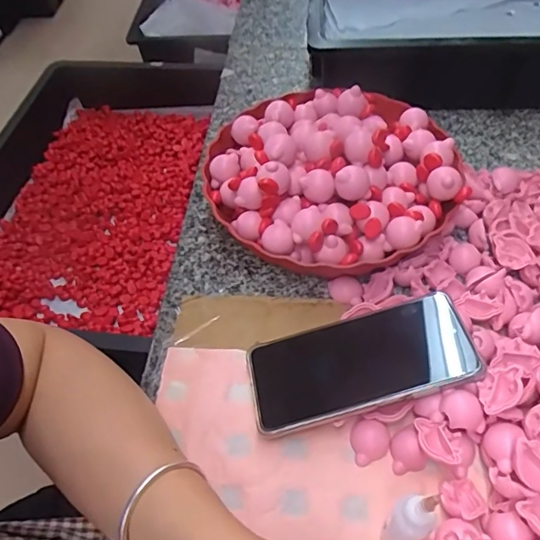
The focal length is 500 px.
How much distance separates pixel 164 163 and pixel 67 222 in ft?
0.650

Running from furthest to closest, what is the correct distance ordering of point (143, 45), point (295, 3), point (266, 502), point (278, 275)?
1. point (143, 45)
2. point (295, 3)
3. point (278, 275)
4. point (266, 502)

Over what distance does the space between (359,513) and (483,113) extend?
461 millimetres

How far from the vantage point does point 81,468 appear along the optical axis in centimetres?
30.9

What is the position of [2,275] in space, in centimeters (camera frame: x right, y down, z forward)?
(-39.6, 0.8, 74.4)

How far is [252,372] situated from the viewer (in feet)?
1.281

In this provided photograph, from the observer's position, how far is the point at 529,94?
1.826 feet

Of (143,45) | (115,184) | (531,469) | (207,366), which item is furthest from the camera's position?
(143,45)

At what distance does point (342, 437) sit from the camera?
360mm

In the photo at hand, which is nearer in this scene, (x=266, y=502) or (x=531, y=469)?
(x=531, y=469)

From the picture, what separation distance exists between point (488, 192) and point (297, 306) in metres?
0.220

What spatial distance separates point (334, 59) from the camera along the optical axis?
0.546 metres

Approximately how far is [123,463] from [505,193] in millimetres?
406

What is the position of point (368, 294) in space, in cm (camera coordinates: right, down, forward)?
(8.5, 2.1, 42.6)

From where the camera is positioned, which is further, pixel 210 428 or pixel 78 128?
pixel 78 128

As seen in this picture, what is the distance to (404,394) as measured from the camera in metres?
0.343

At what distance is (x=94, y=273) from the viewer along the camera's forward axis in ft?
2.466

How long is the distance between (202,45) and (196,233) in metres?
0.665

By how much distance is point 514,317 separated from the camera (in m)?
0.391

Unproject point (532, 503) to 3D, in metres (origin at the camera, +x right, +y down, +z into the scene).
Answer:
(0.160, 0.142, 0.298)

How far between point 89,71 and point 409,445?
2.843 ft

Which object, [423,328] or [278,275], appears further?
[278,275]

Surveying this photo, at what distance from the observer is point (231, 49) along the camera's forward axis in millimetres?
674
